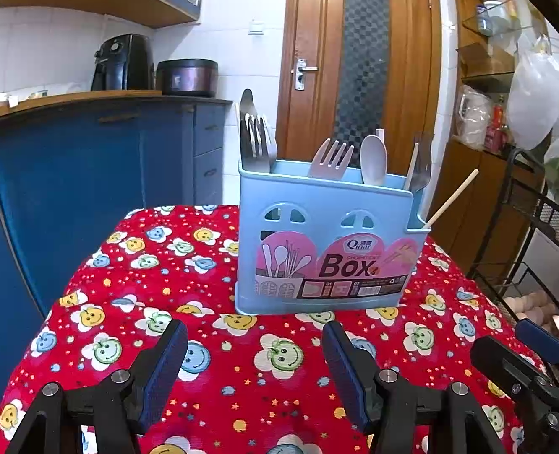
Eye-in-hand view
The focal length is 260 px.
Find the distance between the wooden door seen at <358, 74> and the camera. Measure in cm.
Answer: 114.6
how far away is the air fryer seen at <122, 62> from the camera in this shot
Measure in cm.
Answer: 66.6
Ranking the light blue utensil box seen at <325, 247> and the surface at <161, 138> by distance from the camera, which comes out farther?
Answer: surface at <161, 138>
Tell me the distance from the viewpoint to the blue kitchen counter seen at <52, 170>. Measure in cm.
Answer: 36.1
